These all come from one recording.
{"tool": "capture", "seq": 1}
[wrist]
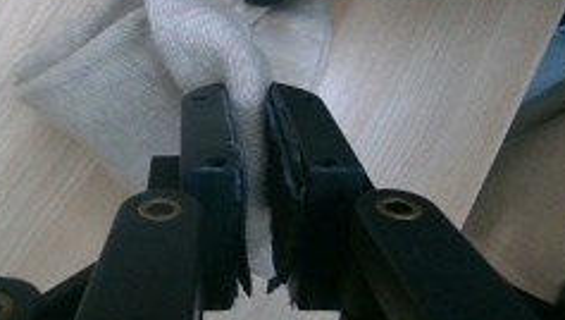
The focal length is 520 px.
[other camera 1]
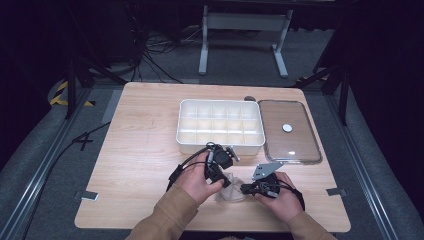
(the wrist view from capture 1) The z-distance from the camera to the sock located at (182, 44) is 10.5 cm.
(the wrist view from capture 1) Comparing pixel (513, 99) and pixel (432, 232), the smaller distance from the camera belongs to pixel (432, 232).
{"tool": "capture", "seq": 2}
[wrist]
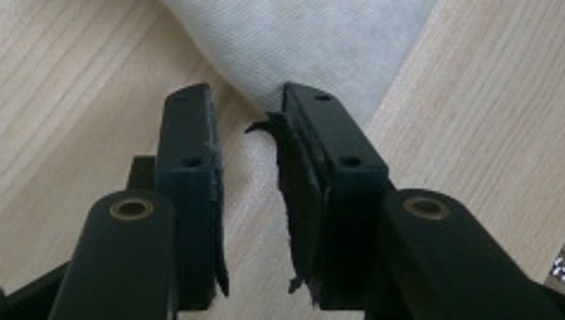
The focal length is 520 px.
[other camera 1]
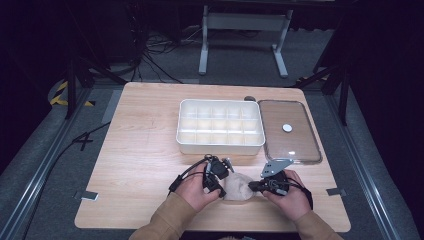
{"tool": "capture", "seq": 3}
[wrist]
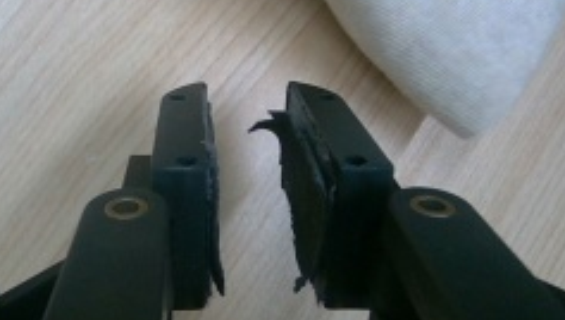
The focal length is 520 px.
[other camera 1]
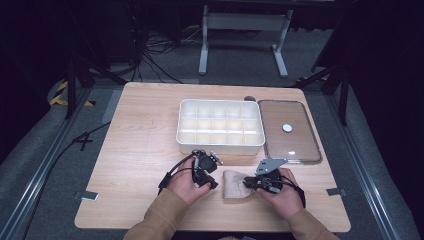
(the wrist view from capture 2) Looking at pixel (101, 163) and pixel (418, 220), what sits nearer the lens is pixel (418, 220).
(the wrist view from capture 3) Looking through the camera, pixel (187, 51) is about 11.9 cm away.
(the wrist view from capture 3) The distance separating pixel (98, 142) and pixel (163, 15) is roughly 3.3 cm.
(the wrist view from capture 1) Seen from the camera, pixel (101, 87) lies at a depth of 13.0 cm.
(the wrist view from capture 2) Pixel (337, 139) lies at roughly 8.4 cm from the camera.
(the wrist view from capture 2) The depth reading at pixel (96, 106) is 10.8 cm.
